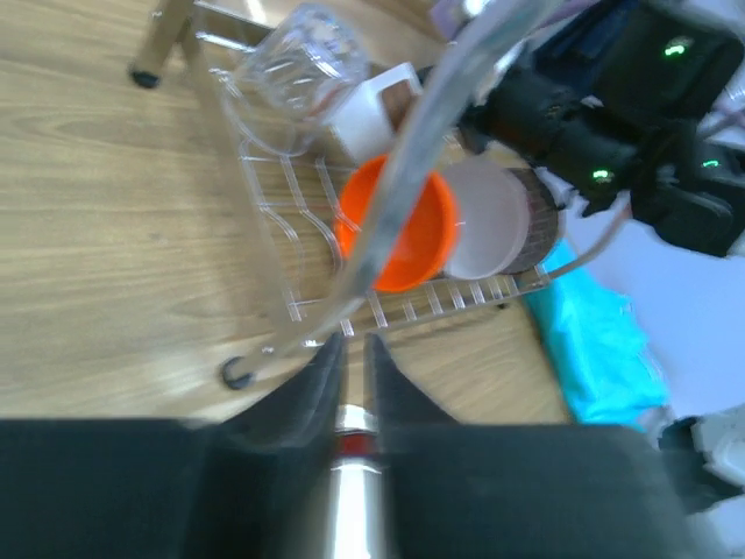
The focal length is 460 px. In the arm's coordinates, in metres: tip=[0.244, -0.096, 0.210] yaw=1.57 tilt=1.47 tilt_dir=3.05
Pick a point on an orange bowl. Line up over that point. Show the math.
Orange bowl: pixel (425, 243)
Going straight down, the gripper lands at: (163, 448)
Offset right in the picture: about 0.136 m
Offset up in the picture: about 0.160 m
Picture right, in the arm's axes = (cos(yaw), sin(yaw)) = (cos(1.57), sin(1.57)) = (0.001, 1.000)
Picture up, in the arm's axes = (-sin(yaw), cos(yaw)) = (-1.000, 0.001)
Move = offset right * picture right + offset up * picture up = 0.136 * (0.001, 1.000) + 0.160 * (-1.000, 0.001) = (-0.160, 0.136) m
Goal = tip + move = (0.244, -0.096) + (-0.160, 0.136) = (0.084, 0.040) m
Length of the move = sqrt((-0.160)^2 + 0.136^2) = 0.210 m
Already lined up (within 0.02 m)? 0.210 >= 0.02, so no
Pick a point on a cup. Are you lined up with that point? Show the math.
Cup: pixel (368, 119)
Going straight down, the gripper lands at: (163, 448)
Offset right in the picture: about 0.082 m
Offset up in the picture: about 0.278 m
Picture right, in the arm's axes = (cos(yaw), sin(yaw)) = (cos(1.57), sin(1.57)) = (0.001, 1.000)
Picture up, in the arm's axes = (-sin(yaw), cos(yaw)) = (-1.000, 0.001)
Move = offset right * picture right + offset up * picture up = 0.082 * (0.001, 1.000) + 0.278 * (-1.000, 0.001) = (-0.278, 0.082) m
Goal = tip + move = (0.244, -0.096) + (-0.278, 0.082) = (-0.034, -0.014) m
Length of the move = sqrt((-0.278)^2 + 0.082^2) = 0.290 m
Lined up (within 0.02 m)? 0.290 >= 0.02, so no
